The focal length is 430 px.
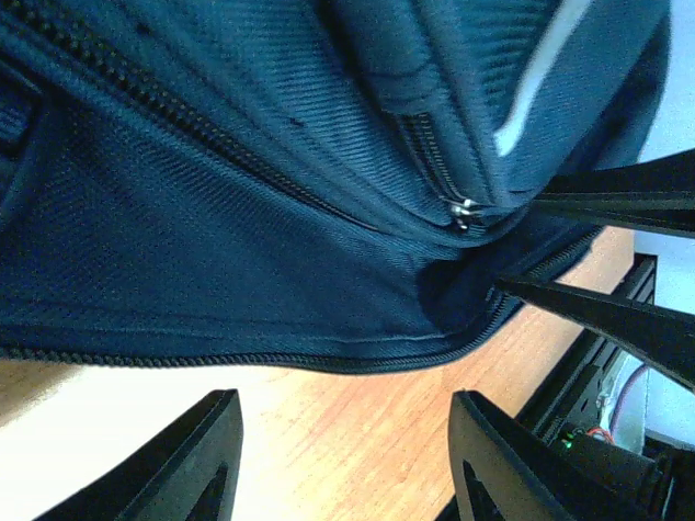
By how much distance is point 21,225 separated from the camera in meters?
0.066

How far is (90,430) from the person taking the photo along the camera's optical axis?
0.111 meters

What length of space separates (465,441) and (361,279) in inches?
2.05

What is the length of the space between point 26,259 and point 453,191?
0.290 ft

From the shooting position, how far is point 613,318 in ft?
0.370

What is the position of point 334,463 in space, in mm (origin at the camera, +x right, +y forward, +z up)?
(-5, 177, -84)

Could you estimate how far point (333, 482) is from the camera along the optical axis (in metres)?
0.178

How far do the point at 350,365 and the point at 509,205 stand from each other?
0.058 m

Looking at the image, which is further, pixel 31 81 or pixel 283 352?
pixel 283 352

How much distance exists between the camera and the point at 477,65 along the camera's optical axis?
0.076 metres

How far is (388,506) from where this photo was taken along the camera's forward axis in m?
0.207

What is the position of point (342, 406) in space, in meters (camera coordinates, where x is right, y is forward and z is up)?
(-0.002, 0.177, -0.060)

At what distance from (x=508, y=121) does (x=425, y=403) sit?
16.4 centimetres

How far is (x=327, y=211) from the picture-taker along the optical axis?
4.37 inches

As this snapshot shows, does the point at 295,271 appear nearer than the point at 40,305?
No

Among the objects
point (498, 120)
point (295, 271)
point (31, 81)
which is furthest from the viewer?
point (295, 271)

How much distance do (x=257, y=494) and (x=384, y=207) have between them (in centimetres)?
11.4

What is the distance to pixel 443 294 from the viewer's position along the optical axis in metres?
0.146

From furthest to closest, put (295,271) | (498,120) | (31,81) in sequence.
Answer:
(295,271), (498,120), (31,81)

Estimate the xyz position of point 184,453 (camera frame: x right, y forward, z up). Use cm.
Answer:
(-2.5, 6.5, -2.9)

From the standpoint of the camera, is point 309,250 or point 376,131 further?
point 309,250

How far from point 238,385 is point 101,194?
0.274 ft

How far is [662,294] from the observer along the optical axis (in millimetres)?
536
